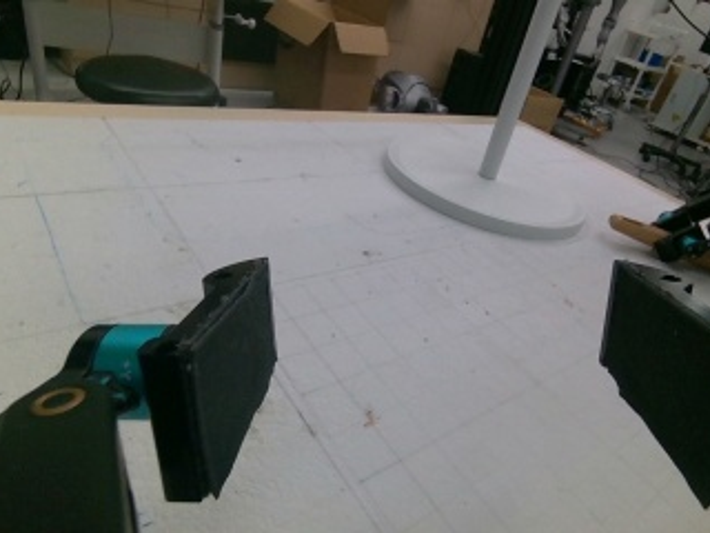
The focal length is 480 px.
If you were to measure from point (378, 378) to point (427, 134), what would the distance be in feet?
1.406

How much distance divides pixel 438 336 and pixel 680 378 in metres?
0.198

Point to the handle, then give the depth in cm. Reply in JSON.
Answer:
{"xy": [640, 234], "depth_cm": 42.6}

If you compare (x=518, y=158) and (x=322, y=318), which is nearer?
(x=322, y=318)

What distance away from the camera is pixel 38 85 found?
173.8 cm

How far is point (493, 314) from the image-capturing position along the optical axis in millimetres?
300

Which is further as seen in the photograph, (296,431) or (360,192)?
(360,192)

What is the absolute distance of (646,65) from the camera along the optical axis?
3.944m

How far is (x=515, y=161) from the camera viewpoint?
0.549 metres

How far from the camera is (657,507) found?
0.202 m

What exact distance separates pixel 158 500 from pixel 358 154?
1.232ft

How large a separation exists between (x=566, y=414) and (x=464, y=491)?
0.265ft

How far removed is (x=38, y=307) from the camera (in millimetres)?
235

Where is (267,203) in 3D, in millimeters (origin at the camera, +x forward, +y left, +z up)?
(362, 64, 47)

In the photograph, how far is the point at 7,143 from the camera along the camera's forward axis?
358mm

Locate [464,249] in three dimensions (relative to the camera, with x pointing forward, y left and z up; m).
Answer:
(0.363, -0.084, 0.013)

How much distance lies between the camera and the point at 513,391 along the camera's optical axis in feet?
0.806

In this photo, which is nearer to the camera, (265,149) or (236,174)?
(236,174)
